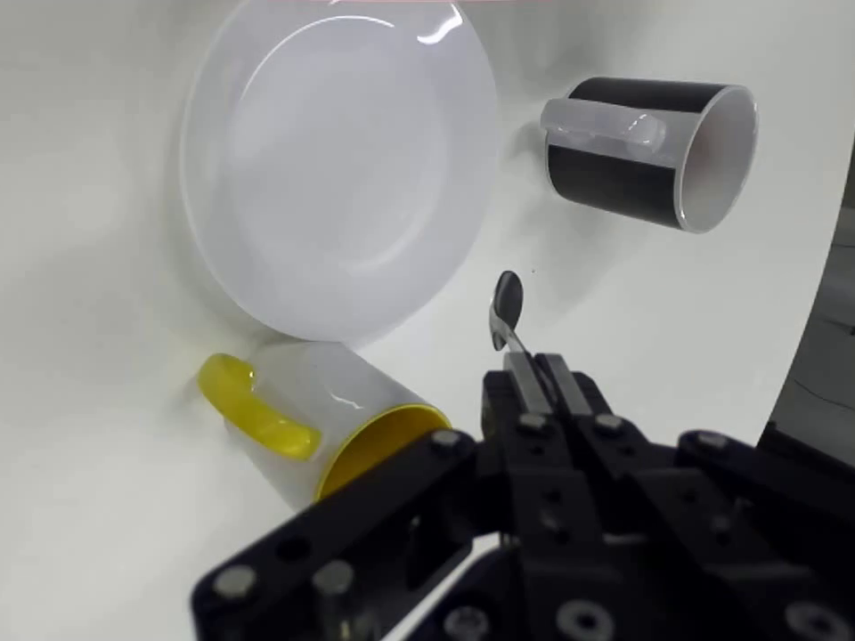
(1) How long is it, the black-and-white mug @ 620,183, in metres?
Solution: 0.132 m.
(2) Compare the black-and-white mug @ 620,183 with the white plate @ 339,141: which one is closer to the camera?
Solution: It's the white plate.
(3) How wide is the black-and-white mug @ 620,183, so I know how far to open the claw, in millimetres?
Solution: Close to 85 mm.
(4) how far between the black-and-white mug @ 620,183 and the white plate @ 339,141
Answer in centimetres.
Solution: approx 17.9 cm
